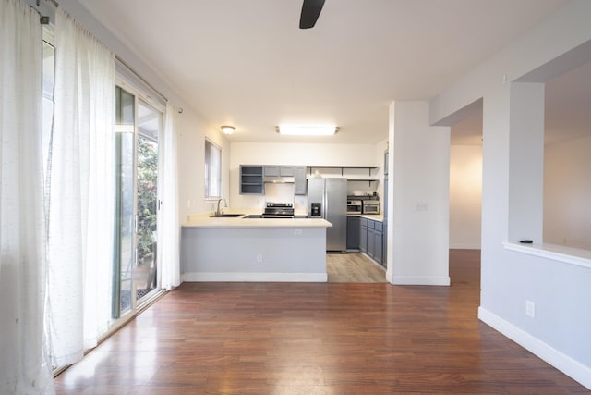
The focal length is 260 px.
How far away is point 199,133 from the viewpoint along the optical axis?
458 cm

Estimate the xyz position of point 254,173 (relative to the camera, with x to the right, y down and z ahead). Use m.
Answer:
(-1.05, -0.61, 6.58)

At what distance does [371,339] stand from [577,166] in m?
6.98

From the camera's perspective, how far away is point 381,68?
9.56 ft

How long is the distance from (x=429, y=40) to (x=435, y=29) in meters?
0.16

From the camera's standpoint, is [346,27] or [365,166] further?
[365,166]

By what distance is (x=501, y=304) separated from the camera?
2.54 m

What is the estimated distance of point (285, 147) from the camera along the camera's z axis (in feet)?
21.9

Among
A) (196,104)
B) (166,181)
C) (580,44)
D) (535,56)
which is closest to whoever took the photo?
(580,44)

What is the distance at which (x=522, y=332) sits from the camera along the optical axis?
229 centimetres

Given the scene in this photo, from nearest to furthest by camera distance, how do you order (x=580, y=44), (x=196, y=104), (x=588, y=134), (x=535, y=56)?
1. (x=580, y=44)
2. (x=535, y=56)
3. (x=196, y=104)
4. (x=588, y=134)

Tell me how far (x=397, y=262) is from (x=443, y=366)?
6.57 ft

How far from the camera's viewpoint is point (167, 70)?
3041mm

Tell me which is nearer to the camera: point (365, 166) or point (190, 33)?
point (190, 33)

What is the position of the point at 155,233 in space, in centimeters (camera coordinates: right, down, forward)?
(-184, 47, 340)

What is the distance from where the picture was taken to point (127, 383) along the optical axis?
69.7 inches

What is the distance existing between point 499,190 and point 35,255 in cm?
373

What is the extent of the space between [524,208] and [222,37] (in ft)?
10.6

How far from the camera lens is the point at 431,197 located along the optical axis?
3.90 m

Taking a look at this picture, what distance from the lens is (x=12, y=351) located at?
4.71 feet

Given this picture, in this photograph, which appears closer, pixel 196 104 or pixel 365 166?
pixel 196 104

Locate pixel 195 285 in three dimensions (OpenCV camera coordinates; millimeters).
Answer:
(-1480, 1296, 3816)

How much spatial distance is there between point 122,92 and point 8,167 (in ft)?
5.09
